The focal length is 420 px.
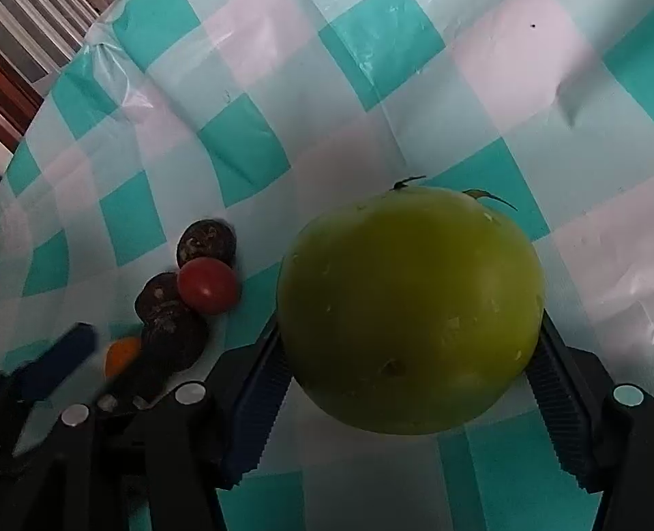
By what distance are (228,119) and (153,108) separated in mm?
71

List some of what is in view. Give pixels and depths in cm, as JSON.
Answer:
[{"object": "large green fruit", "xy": [412, 308], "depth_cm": 8.0}, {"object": "tomato", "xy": [206, 285], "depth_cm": 22.2}]

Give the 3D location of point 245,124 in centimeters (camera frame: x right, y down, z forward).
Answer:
(-5.3, -8.5, 24.8)

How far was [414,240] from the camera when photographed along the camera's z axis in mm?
83

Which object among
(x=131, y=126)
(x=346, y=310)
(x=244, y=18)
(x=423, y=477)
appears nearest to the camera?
(x=346, y=310)

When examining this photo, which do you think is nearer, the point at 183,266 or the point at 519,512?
the point at 519,512

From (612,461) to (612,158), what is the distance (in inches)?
4.46

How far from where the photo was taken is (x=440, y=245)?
8.2 centimetres

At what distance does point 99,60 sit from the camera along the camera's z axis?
0.251 meters

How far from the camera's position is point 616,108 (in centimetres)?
12.2

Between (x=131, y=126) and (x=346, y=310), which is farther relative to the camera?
(x=131, y=126)

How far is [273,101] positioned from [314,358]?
0.621 ft

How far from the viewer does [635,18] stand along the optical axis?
0.109 meters

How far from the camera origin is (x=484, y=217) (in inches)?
3.45

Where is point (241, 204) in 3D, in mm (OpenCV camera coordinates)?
(-56, -38, 268)

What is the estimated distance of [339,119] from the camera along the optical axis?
0.743 feet

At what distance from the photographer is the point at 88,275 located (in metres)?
0.311

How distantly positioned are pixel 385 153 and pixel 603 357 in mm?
143
